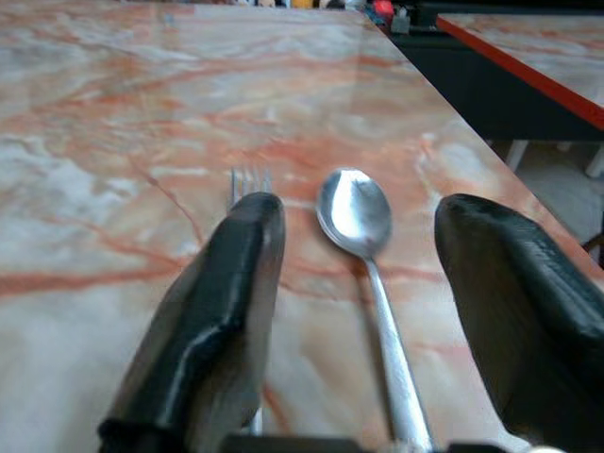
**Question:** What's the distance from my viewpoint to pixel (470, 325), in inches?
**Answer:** Approx. 3.3 in

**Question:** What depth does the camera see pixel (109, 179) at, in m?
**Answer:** Approx. 0.233 m

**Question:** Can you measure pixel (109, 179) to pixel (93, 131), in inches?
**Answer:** Approx. 3.0 in

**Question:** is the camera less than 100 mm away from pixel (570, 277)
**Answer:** Yes

